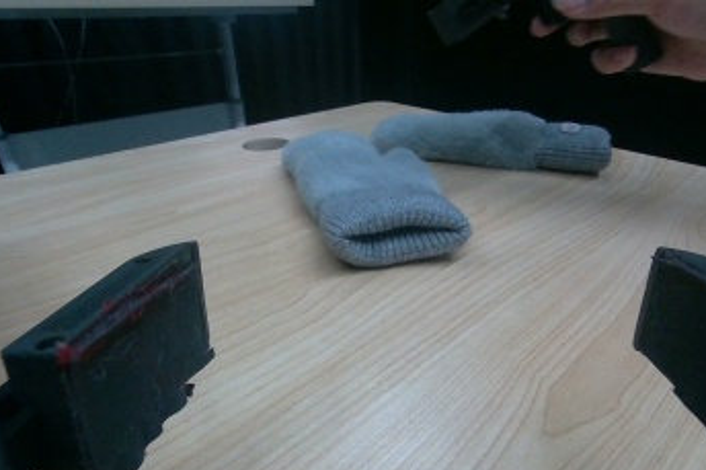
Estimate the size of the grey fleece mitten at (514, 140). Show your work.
True size ≈ 20.9 cm
Opposite edges: (374, 133), (610, 145)
Size in the image = √((610 - 374)² + (145 - 133)²) = 236 px
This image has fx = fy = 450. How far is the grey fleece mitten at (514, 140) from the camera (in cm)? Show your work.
Distance from the camera = focal length · true size / size in the image = 450 · 20.9 / 236 = 39.9 cm
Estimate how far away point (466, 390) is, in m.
0.175
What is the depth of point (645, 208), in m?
0.329
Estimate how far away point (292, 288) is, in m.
0.238
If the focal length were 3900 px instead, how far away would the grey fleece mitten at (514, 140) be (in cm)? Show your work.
Distance from the camera = focal length · true size / size in the image = 3900 · 20.9 / 236 = 345.4 cm
